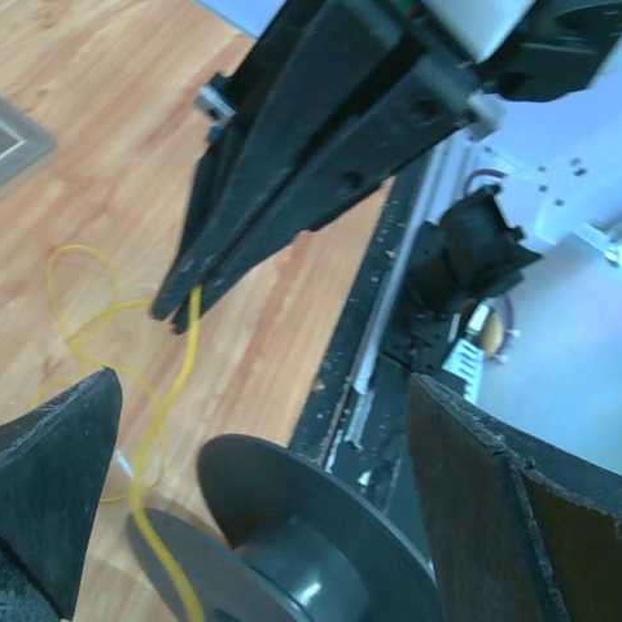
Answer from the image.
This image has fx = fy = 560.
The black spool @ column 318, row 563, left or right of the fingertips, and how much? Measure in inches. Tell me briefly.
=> 1.2 in right to line up with the black spool @ column 318, row 563.
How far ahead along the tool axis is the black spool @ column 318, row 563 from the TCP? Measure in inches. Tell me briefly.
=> Roughly 0.3 in.
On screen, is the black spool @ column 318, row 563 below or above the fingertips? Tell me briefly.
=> The black spool @ column 318, row 563 appears below the fingertips in the image.
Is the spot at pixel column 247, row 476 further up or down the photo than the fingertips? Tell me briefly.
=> In the photo, the spot at pixel column 247, row 476 appears further down.
